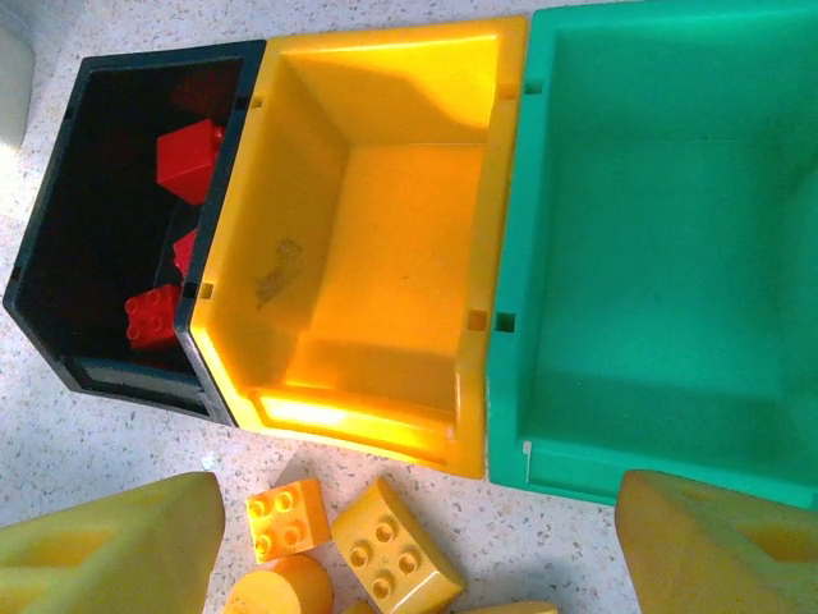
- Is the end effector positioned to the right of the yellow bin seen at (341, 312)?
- Yes.
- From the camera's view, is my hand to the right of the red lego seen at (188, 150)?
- Yes.
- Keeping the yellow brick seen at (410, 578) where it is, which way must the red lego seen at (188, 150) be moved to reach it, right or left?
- Right.
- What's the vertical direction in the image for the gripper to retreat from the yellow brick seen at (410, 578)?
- Up.
